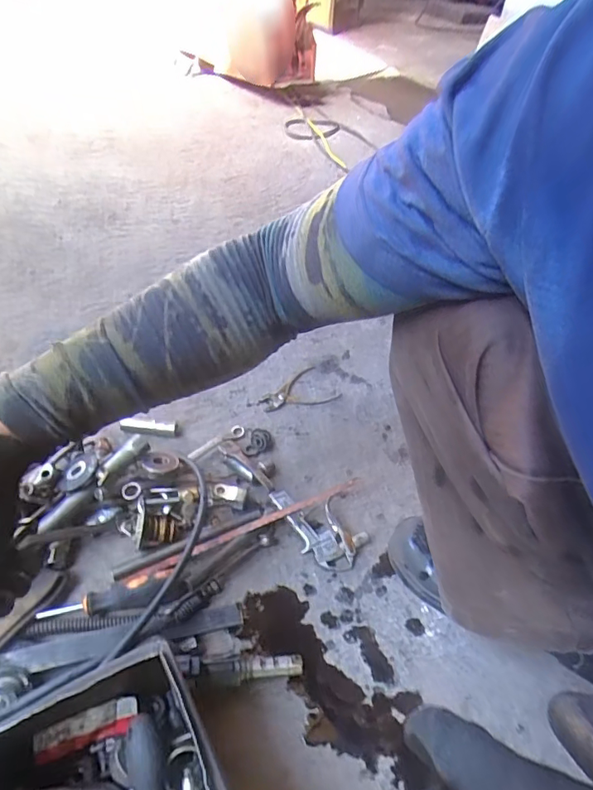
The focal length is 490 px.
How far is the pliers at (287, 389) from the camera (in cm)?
76.0
